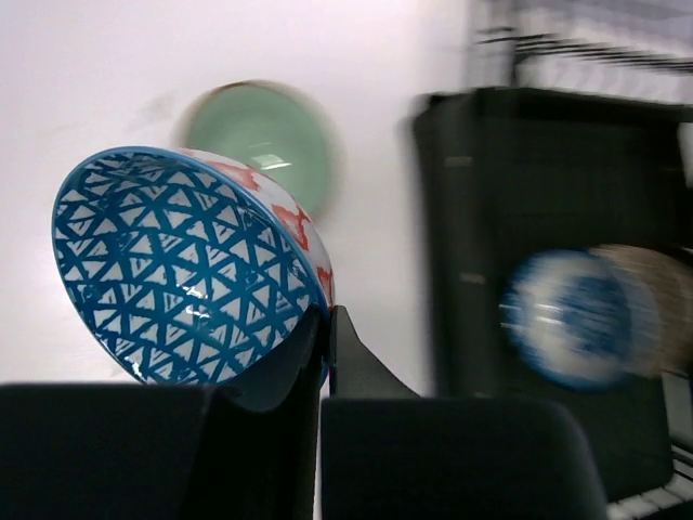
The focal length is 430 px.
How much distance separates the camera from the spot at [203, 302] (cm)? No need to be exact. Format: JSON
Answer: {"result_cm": 20}
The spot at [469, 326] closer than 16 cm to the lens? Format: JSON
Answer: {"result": false}
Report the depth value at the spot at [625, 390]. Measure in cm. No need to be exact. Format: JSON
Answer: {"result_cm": 48}
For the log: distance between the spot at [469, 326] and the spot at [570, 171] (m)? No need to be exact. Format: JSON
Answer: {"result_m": 0.25}
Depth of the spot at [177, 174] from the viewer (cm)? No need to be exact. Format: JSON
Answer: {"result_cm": 17}
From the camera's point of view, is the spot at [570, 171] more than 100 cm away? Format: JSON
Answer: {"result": false}
